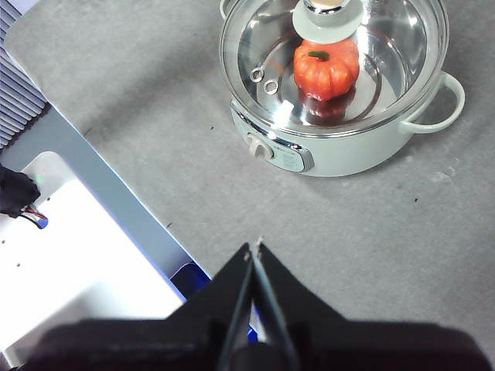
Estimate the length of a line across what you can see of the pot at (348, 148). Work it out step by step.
Physical size: about 23.9 cm
Opposite edges: (229, 88), (462, 88)
Apparent size = 462 - 229 = 233 px
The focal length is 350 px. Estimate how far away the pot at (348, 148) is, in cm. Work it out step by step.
Depth = focal length * physical size / apparent size = 350 * 23.9 / 233 = 35.9 cm
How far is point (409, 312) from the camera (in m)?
0.401
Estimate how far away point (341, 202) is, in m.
0.456
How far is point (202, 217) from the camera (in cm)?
48.7
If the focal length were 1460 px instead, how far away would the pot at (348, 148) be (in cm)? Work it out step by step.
Depth = focal length * physical size / apparent size = 1460 * 23.9 / 233 = 149.8 cm
